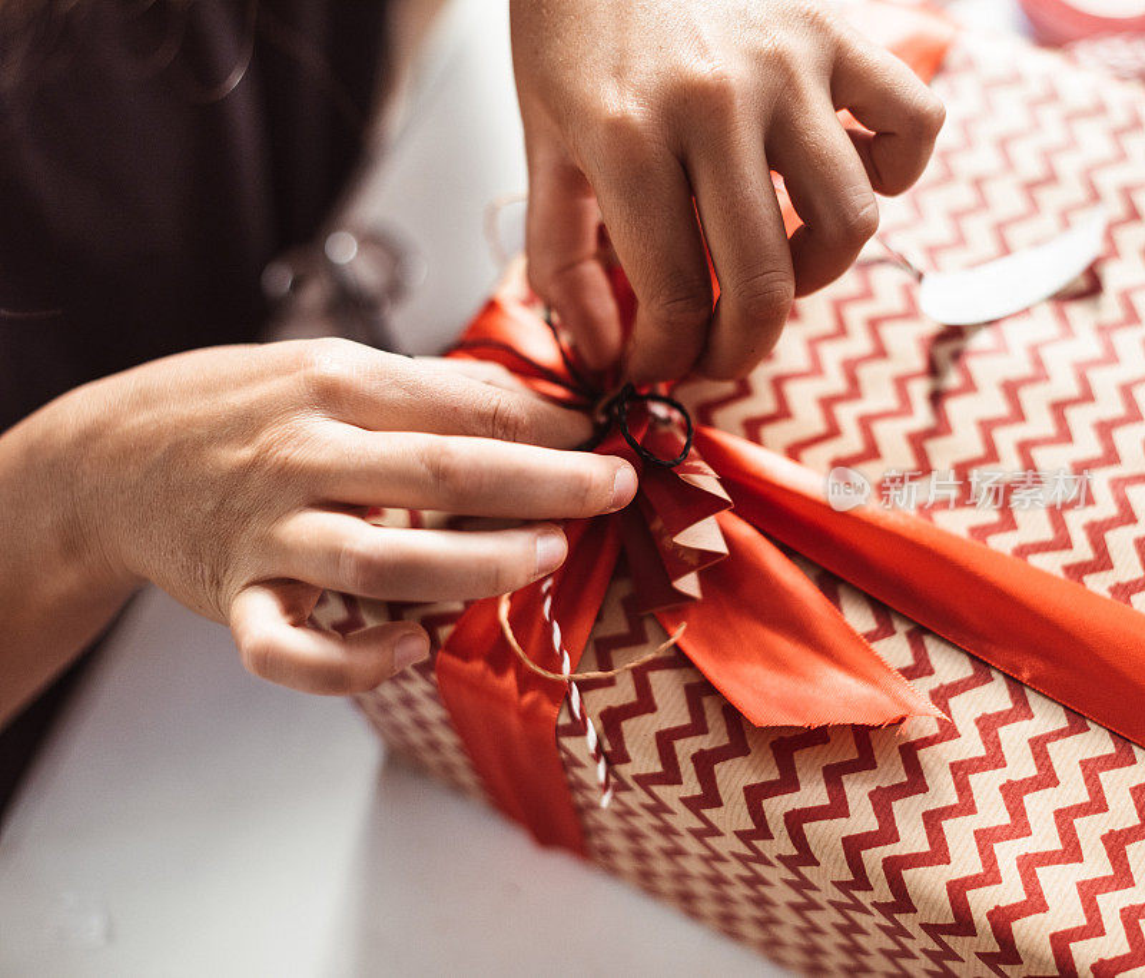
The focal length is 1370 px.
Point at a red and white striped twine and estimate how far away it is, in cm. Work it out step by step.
Pixel: (576, 698)
Endpoints: (541, 583), (607, 806)
Apparent span = √((607 - 541)² + (806 - 583)²) = 233 px
Physical span ≈ 6.4 cm
Distance from the camera = focal length × physical span / apparent span = 1370 × 6.4 / 233 = 37.6 cm
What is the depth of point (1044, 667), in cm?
36.9
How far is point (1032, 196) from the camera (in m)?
0.438
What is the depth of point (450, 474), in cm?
34.2
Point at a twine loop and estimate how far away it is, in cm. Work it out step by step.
Pixel: (577, 676)
Endpoints: (505, 640), (673, 646)
Apparent span = √((673 - 505)² + (646 - 640)²) = 168 px
Physical span ≈ 4.7 cm
Distance from the camera = focal length × physical span / apparent span = 1370 × 4.7 / 168 = 38.3 cm
